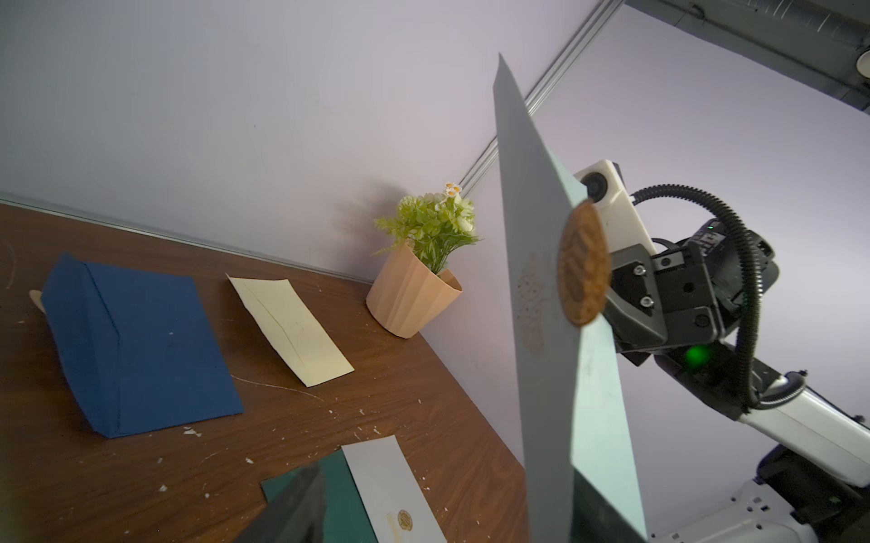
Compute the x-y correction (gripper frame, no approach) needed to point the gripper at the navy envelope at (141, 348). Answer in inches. 12.1in left, then 3.9in down
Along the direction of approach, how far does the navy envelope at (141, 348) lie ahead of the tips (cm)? 19.7cm
